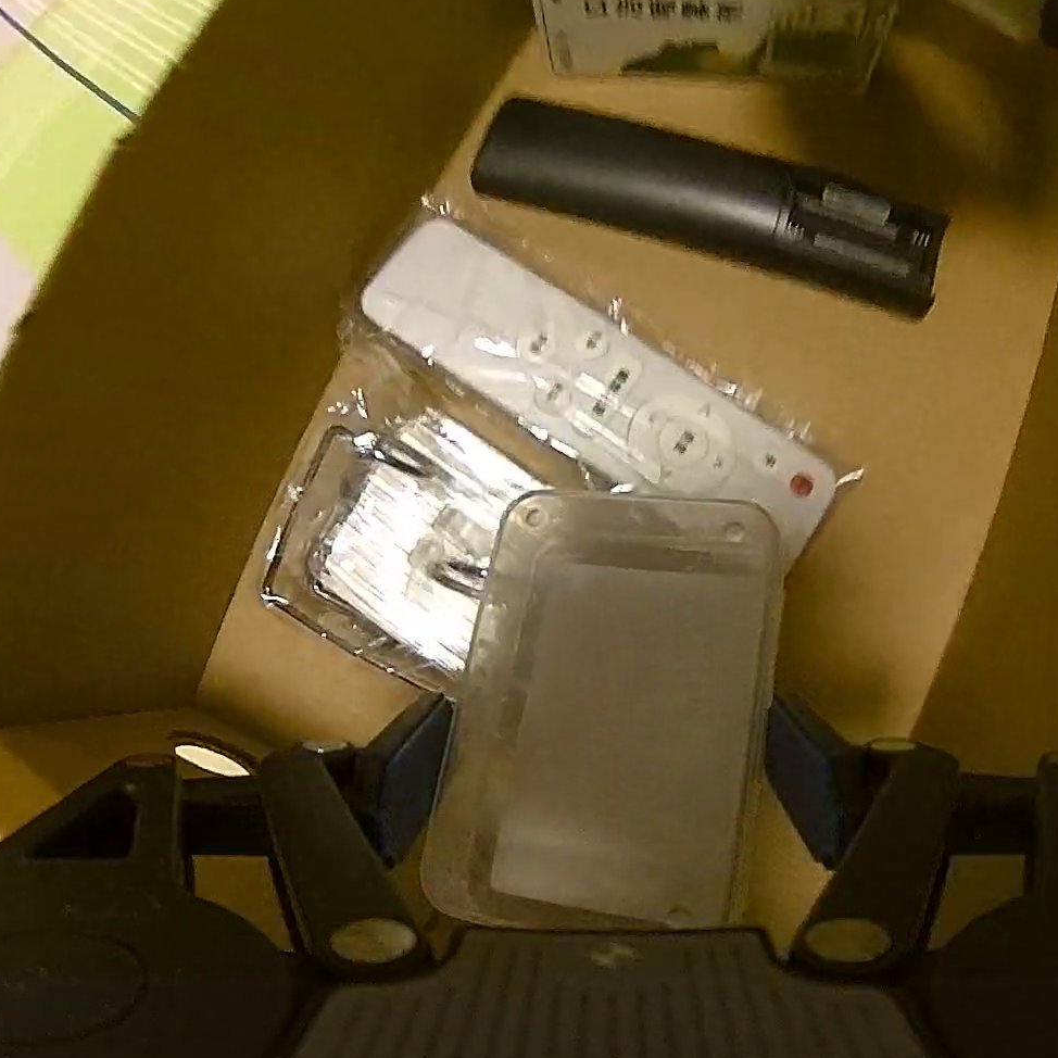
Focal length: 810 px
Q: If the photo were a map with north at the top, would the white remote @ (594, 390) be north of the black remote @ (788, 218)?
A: No.
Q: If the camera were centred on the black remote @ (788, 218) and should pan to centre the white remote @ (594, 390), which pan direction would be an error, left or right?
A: Right.
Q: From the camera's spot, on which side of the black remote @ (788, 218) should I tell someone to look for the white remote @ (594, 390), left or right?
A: Left.
